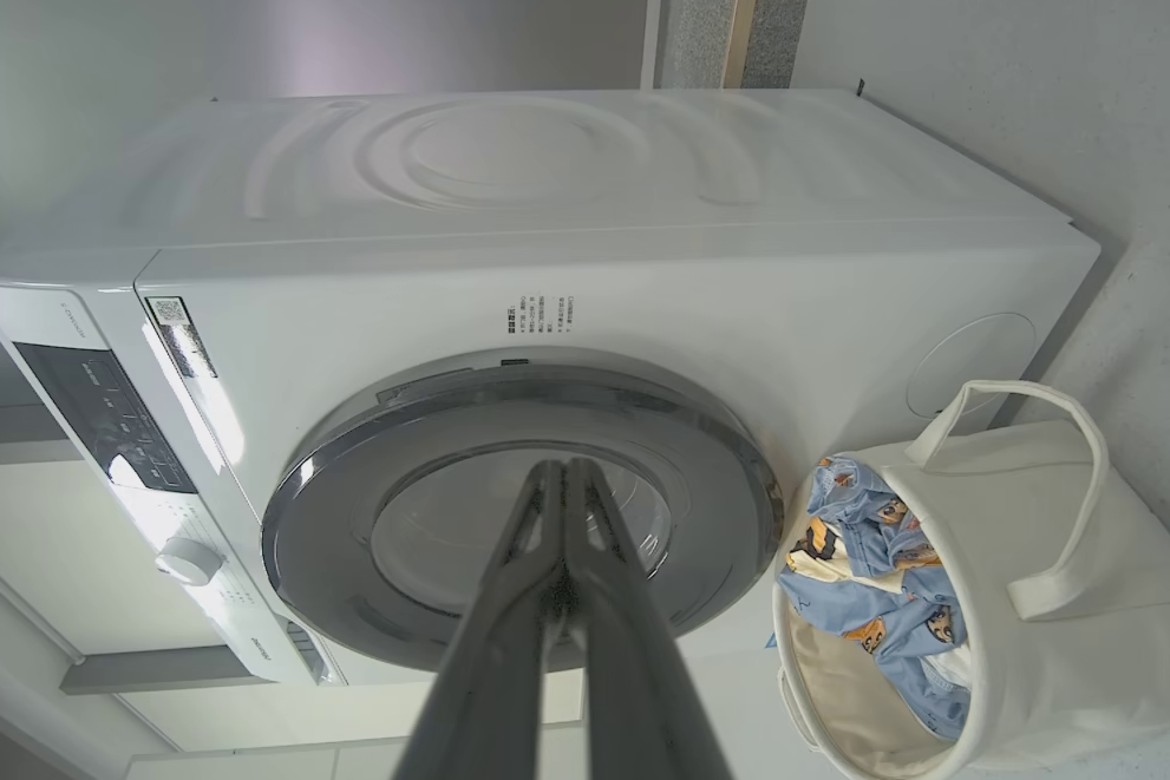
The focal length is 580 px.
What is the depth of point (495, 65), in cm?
115.8
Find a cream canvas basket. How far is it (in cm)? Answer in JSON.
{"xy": [1113, 644], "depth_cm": 34.8}
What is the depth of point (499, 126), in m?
0.612
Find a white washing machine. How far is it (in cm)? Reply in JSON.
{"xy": [367, 300], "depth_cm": 39.9}
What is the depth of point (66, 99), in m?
1.062
